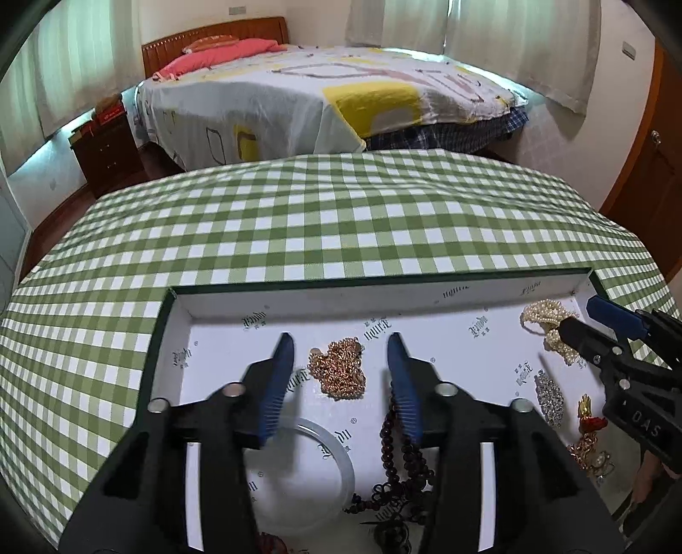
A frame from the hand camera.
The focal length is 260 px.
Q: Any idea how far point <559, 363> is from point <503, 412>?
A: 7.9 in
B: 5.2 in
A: B
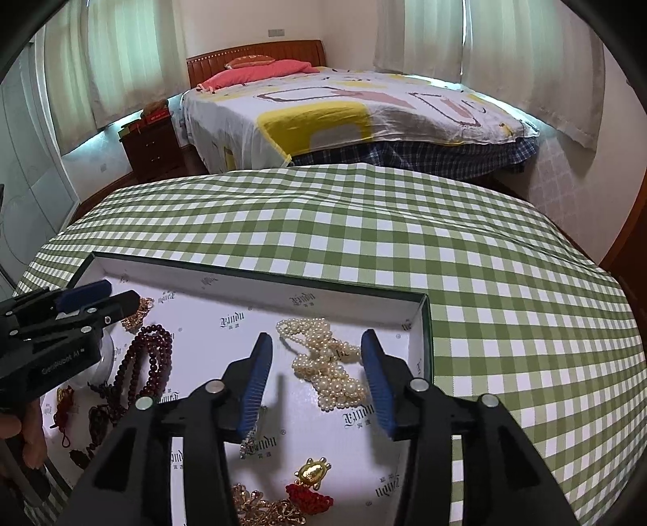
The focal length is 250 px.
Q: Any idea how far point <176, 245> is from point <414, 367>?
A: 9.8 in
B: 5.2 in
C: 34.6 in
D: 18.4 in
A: A
